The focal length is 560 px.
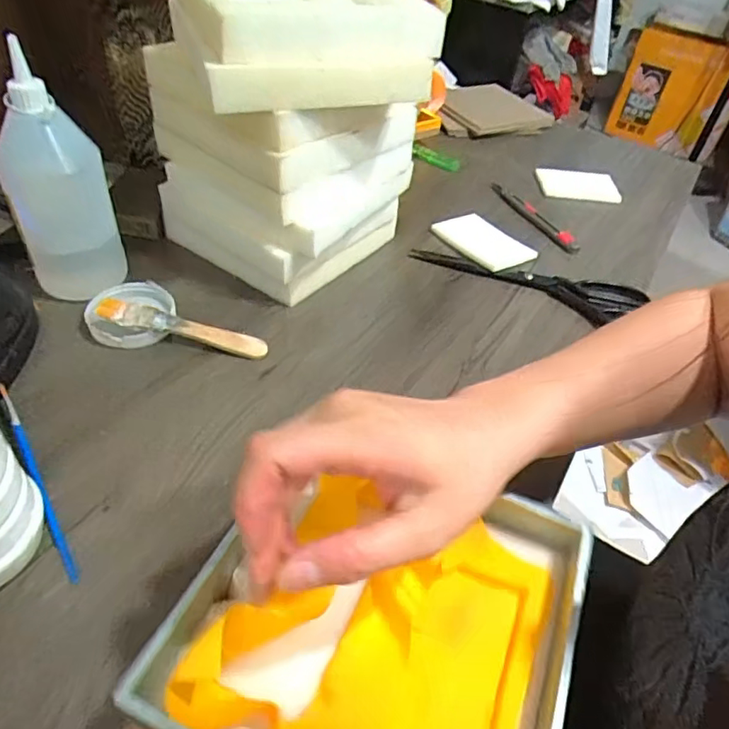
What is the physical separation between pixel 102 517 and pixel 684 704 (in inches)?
12.87

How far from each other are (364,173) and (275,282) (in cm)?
12.7

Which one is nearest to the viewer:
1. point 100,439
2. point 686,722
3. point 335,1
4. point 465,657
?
point 686,722

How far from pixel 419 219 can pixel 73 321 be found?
389 mm

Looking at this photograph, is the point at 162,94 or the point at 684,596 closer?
the point at 684,596

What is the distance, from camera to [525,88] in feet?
4.895

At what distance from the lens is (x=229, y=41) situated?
0.373m

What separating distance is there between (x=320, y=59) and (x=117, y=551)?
0.358 meters

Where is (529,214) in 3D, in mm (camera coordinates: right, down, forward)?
(202, -184, 687)

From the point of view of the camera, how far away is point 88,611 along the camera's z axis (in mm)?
317

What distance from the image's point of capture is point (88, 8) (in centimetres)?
52.1

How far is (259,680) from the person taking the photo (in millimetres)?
274

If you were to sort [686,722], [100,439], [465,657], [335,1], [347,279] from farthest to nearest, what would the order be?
[347,279]
[335,1]
[100,439]
[465,657]
[686,722]

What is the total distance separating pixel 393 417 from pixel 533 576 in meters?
0.158

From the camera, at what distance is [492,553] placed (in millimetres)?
330

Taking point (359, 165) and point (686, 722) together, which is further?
point (359, 165)

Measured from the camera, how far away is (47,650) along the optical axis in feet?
0.989

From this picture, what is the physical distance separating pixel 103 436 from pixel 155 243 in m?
0.240

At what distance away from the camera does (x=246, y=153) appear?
446 millimetres

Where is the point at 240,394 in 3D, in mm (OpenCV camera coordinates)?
(-99, 24, 451)

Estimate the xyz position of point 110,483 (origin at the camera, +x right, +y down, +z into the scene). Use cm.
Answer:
(-17.1, 8.0, 37.8)

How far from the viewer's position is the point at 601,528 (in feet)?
4.013

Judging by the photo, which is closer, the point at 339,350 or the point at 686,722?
the point at 686,722
